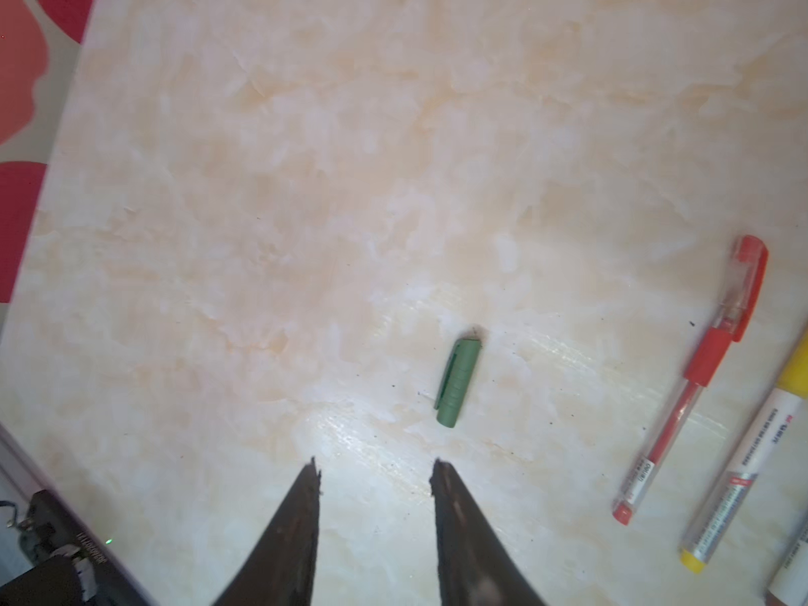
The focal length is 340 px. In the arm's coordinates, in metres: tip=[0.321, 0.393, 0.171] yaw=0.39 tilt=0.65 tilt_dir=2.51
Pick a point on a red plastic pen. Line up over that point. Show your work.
Red plastic pen: pixel (749, 261)
Where the gripper would land: (449, 385)
Error right in the picture ~ 0.157 m
Error up in the picture ~ 0.069 m
Picture right, in the arm's axes = (cos(yaw), sin(yaw)) = (cos(0.39), sin(0.39)) = (0.925, 0.380)
Picture up, in the arm's axes = (-sin(yaw), cos(yaw)) = (-0.380, 0.925)
Move = error right * picture right + error up * picture up = 0.157 * (0.925, 0.380) + 0.069 * (-0.380, 0.925) = (0.119, 0.123) m
Target = tip + move = (0.321, 0.393) + (0.119, 0.123) = (0.440, 0.516) m
Length of the move = sqrt(0.119**2 + 0.123**2) = 0.171 m
Lined up to begin with (within 0.02 m)? 0.171 >= 0.02, so no
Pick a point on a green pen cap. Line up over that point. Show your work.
Green pen cap: pixel (466, 350)
Where the gripper would land: (449, 385)
Error right in the picture ~ 0.011 m
Error up in the picture ~ 0.022 m
Picture right, in the arm's axes = (cos(yaw), sin(yaw)) = (cos(0.39), sin(0.39)) = (0.925, 0.380)
Picture up, in the arm's axes = (-sin(yaw), cos(yaw)) = (-0.380, 0.925)
Move = error right * picture right + error up * picture up = 0.011 * (0.925, 0.380) + 0.022 * (-0.380, 0.925) = (0.002, 0.025) m
Target = tip + move = (0.321, 0.393) + (0.002, 0.025) = (0.323, 0.418) m
Length of the move = sqrt(0.002**2 + 0.025**2) = 0.025 m
Lined up to begin with (within 0.02 m)? 0.025 >= 0.02, so no
